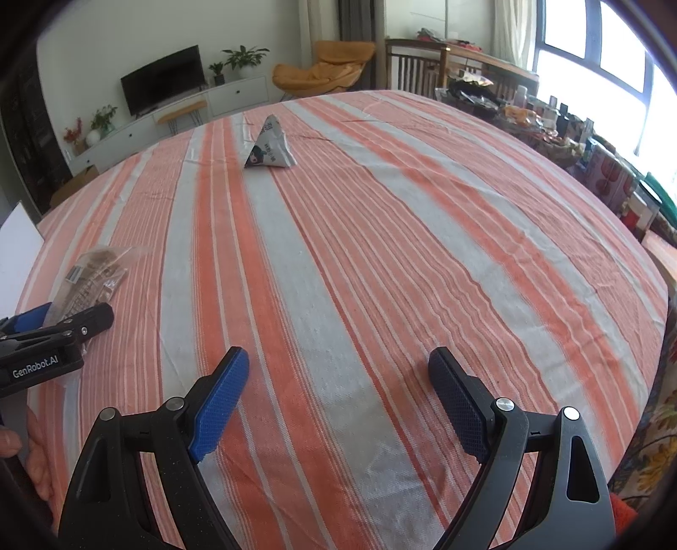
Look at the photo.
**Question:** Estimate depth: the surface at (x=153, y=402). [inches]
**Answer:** 4.1

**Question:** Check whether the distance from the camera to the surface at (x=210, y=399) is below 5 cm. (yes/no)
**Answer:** No

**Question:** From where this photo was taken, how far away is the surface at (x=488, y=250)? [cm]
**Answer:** 15.8

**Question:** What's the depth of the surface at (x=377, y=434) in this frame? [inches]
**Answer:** 3.8

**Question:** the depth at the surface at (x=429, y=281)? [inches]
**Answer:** 5.6

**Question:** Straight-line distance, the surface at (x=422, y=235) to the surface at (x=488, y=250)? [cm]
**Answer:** 4.9

